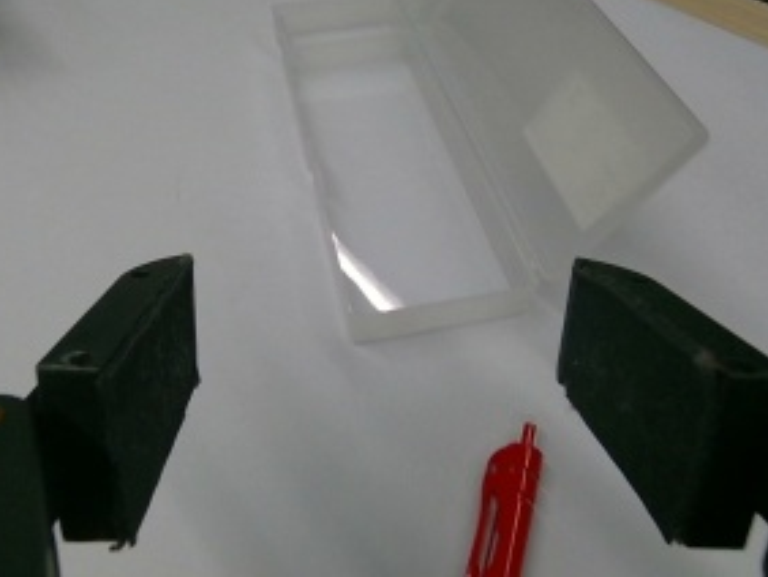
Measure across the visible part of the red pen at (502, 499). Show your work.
Actual size ≈ 1.4 cm
Edges: (483, 496), (531, 505)
Apparent size = √((531 - 483)² + (505 - 496)²) = 49 px
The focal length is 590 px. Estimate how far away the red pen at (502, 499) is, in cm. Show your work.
Distance = focal length · actual size / apparent size = 590 · 1.4 / 49 = 16.9 cm
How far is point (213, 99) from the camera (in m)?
0.31
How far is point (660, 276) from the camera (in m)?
0.24
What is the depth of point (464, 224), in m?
0.26
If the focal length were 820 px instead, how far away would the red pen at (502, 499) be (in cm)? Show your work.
Distance = focal length · actual size / apparent size = 820 · 1.4 / 49 = 23.4 cm
